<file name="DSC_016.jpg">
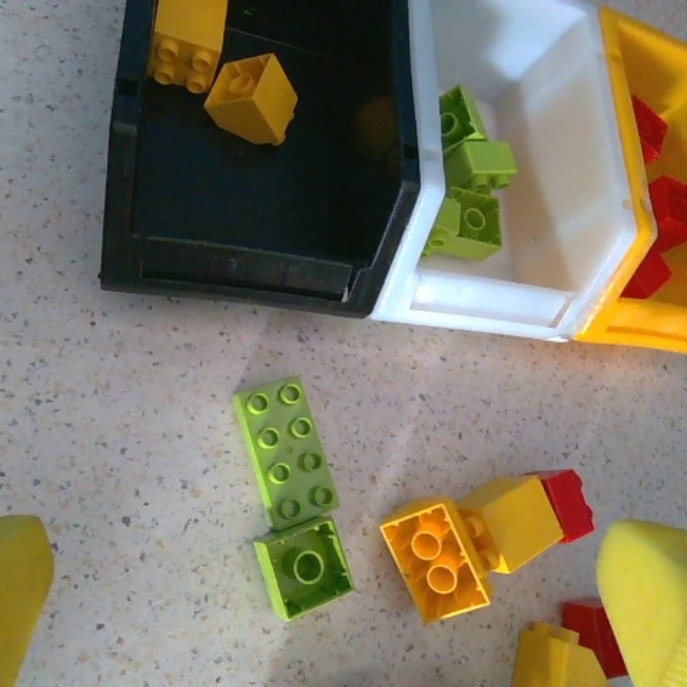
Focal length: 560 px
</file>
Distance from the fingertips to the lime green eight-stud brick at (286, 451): 158 millimetres.
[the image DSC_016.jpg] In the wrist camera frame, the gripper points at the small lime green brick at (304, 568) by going down.
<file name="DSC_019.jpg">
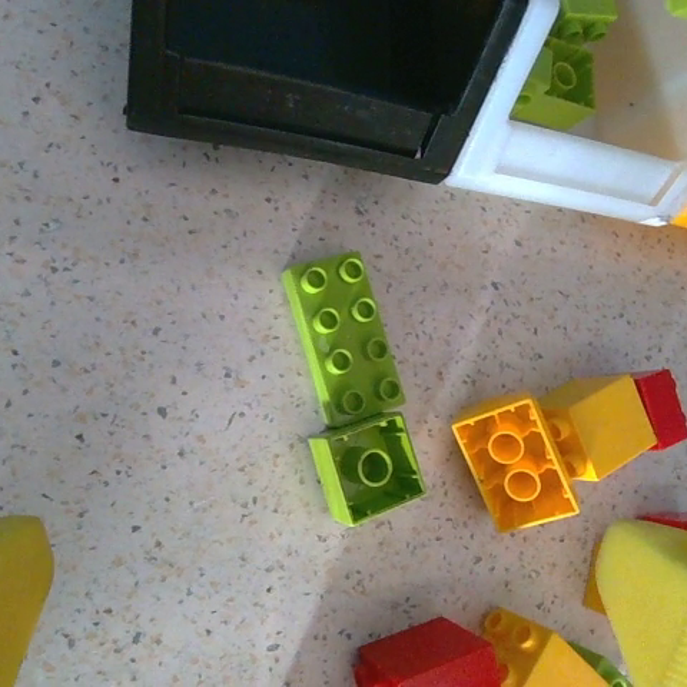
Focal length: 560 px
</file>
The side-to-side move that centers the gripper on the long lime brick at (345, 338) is 8 millimetres to the right.
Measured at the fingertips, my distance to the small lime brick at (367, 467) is 113 millimetres.
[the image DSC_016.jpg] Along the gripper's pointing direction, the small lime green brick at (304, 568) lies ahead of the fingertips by 97 millimetres.
